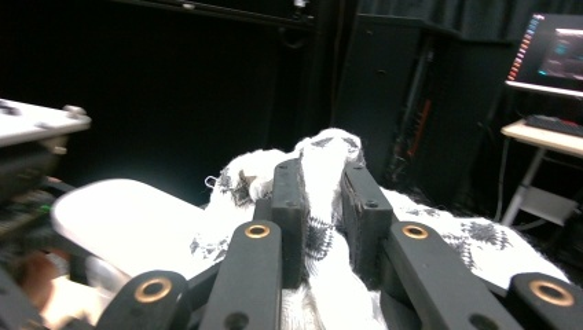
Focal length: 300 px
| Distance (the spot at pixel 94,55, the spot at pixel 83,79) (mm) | 88 |
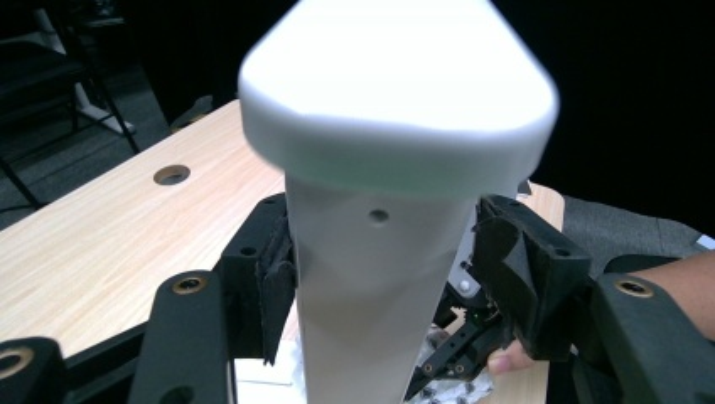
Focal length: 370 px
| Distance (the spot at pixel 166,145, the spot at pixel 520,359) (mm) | 564 |
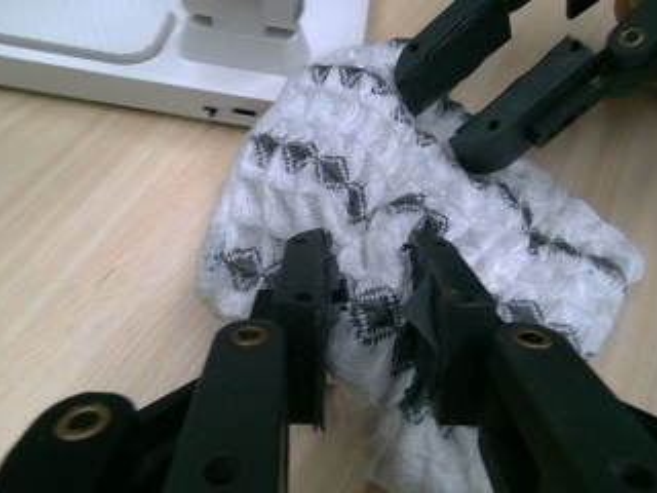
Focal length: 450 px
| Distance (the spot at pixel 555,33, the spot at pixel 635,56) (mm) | 137 |
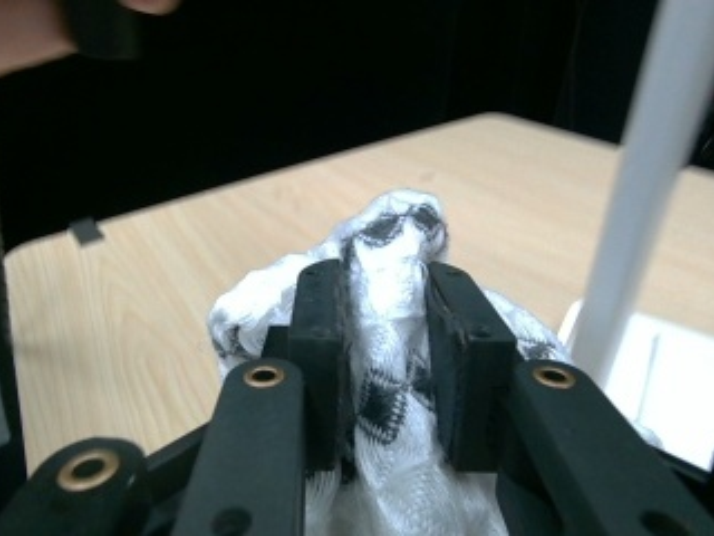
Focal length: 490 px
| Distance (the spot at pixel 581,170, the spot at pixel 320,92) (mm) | 1015 |
